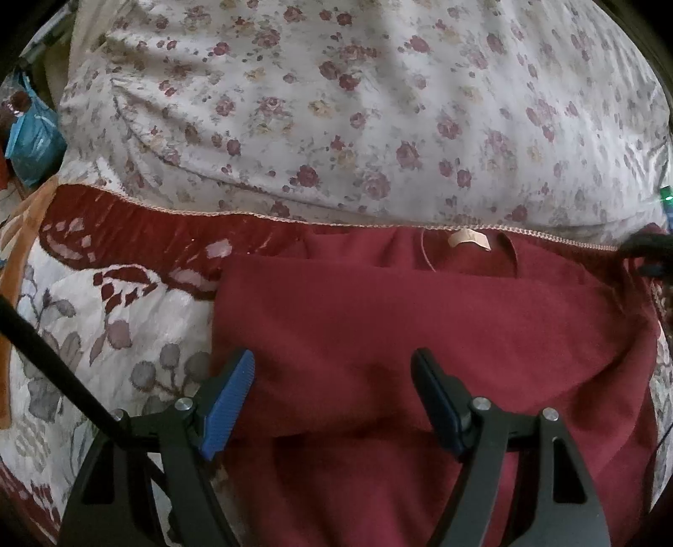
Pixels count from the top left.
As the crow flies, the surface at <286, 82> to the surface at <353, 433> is 33.0 centimeters.
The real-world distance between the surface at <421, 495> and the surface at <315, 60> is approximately 38.2 centimeters.
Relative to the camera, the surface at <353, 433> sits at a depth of 10.9 centimeters.
